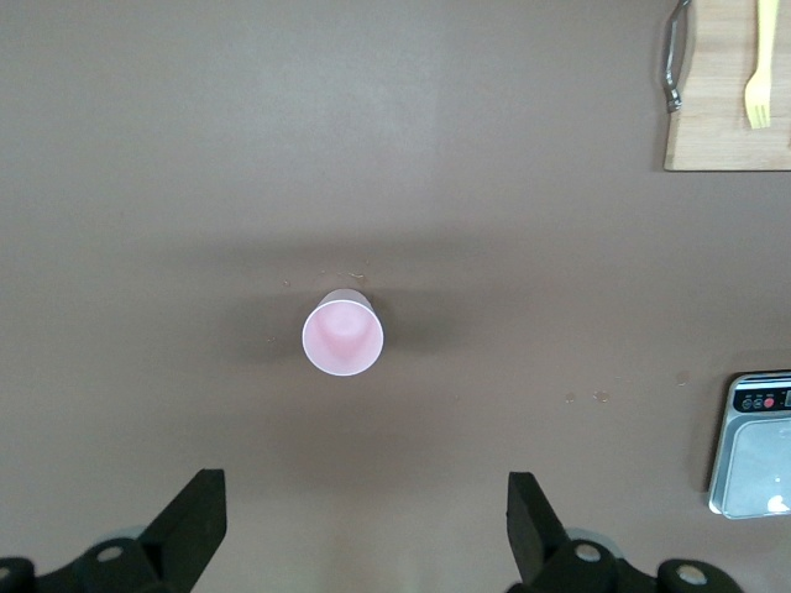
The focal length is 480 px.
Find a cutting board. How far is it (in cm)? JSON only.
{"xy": [717, 124], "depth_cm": 49.9}
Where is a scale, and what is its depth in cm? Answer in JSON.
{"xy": [754, 451], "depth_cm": 60.4}
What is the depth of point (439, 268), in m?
0.527
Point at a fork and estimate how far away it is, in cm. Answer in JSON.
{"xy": [760, 74], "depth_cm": 48.2}
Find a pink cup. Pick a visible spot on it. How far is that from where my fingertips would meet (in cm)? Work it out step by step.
Where the fingertips would meet: pixel (369, 482), depth ≈ 16.4 cm
Pink cup: pixel (342, 335), depth ≈ 49.8 cm
Ahead = object depth - fingertip depth = 49.8 - 16.4 = 33.4 cm
Right of the fingertips ≈ -4.8 cm
Down from the fingertips ≈ -2.7 cm
Straight-line distance = √(ahead² + right² + down²) = √(33.4² + (-4.8)² + (-2.7)²) = 33.9 cm
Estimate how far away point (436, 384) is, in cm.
56.7
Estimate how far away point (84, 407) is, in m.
0.533
